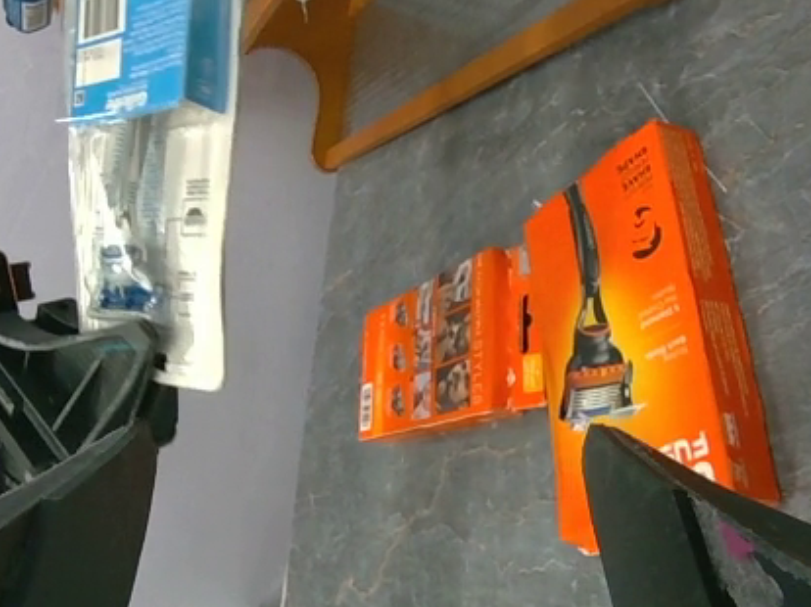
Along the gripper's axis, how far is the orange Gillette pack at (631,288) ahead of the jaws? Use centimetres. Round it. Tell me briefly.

16 centimeters from the fingertips.

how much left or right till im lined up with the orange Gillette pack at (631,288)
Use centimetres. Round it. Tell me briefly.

12 centimeters to the right.

